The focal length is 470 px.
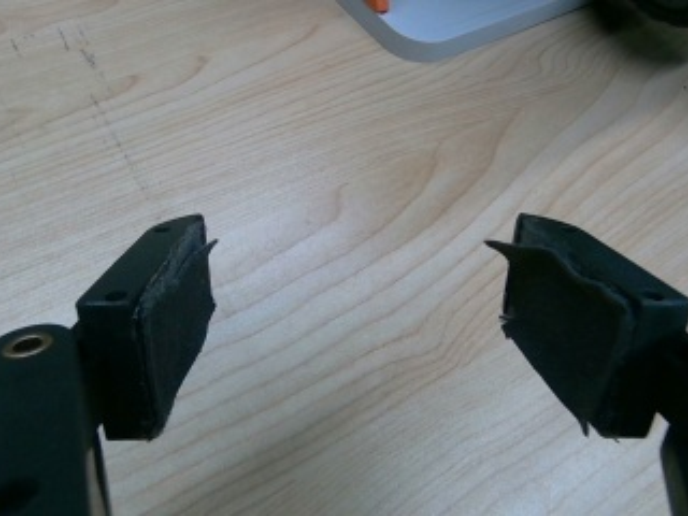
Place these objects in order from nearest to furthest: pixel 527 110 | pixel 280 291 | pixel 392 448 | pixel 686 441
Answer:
pixel 686 441 → pixel 392 448 → pixel 280 291 → pixel 527 110

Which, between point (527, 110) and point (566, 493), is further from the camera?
point (527, 110)

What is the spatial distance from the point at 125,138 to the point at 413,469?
166 mm

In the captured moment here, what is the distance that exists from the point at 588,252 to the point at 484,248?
4.11 inches

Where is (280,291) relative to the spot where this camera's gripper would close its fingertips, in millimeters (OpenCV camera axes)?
(-23, 16, 58)

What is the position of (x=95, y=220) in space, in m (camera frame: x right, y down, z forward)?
(-0.092, -0.014, 0.168)

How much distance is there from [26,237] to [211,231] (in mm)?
64

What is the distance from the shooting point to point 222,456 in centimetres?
13.6

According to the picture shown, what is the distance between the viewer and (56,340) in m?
0.069

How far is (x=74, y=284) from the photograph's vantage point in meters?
0.155

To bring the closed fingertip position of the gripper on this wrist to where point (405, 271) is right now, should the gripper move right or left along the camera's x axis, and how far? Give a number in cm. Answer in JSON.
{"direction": "right", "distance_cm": 2.2}

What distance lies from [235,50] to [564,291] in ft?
0.656

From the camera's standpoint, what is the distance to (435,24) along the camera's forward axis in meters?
0.246

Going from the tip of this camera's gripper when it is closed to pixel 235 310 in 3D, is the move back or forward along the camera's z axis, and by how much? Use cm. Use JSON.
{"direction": "forward", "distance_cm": 5.2}

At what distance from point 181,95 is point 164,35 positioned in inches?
1.72

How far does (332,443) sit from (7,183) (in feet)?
0.499

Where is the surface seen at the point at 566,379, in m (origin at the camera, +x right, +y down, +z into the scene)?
(0.041, 0.022, 0.087)

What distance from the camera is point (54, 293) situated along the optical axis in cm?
15.2

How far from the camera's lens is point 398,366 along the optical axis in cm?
15.9

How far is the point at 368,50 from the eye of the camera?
24.2cm

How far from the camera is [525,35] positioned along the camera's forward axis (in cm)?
27.1

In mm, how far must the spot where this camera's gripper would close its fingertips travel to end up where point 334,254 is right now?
70

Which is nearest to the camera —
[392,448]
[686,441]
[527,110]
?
[686,441]

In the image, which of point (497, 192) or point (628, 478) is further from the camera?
point (497, 192)

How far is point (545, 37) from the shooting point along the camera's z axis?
0.896 ft

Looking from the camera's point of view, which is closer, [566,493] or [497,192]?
[566,493]

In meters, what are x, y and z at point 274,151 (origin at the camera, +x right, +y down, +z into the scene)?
(-0.030, -0.045, 0.198)
